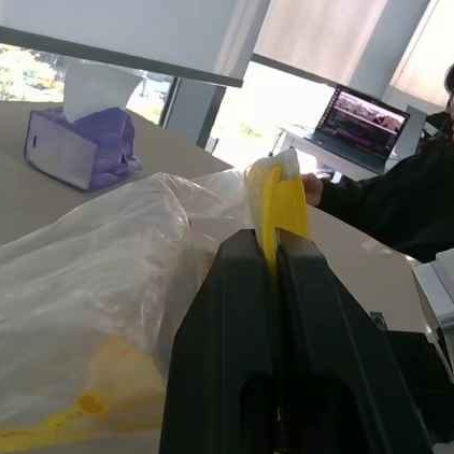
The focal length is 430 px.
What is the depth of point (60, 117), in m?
0.46
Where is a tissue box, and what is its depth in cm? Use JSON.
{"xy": [85, 153], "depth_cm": 45.2}
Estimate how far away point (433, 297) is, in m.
0.17
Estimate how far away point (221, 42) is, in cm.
122.9
